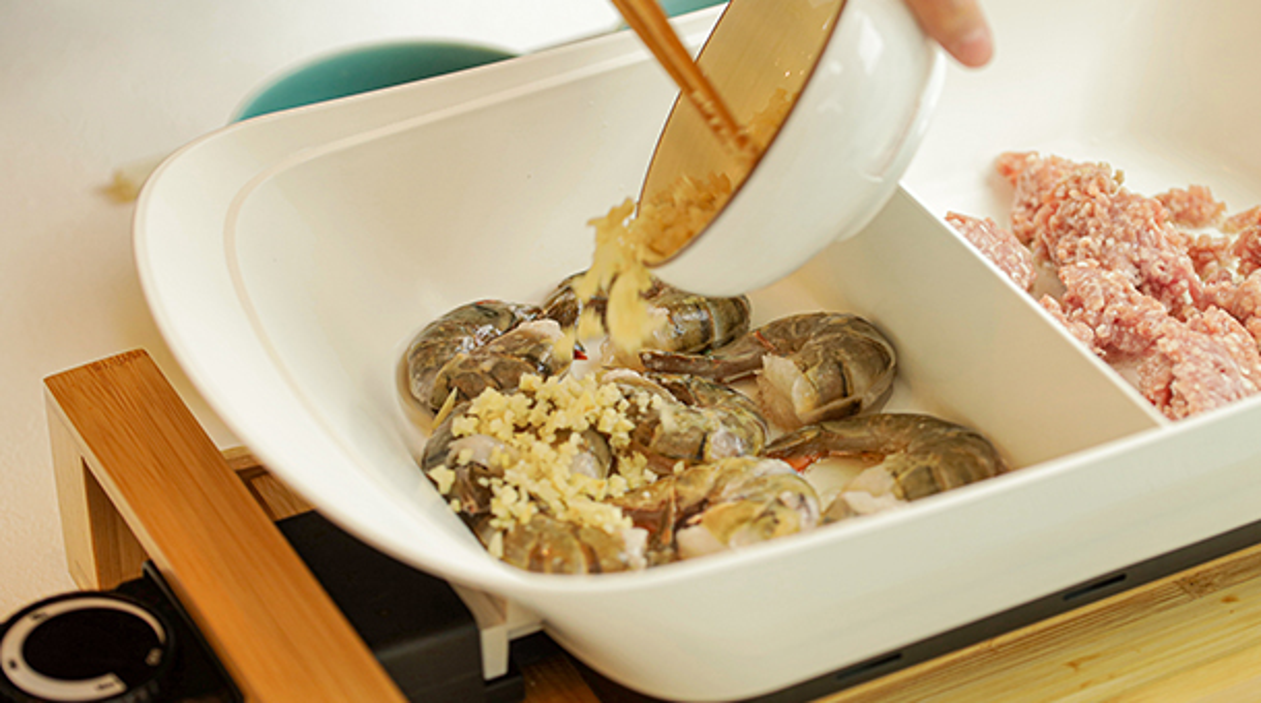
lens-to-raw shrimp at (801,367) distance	56.6 cm.
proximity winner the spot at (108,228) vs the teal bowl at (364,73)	The teal bowl at (364,73).
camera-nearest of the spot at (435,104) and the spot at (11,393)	The spot at (435,104).
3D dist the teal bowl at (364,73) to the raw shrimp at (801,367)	26.8 cm.
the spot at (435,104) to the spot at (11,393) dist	37.9 cm.
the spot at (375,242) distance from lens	60.1 cm.
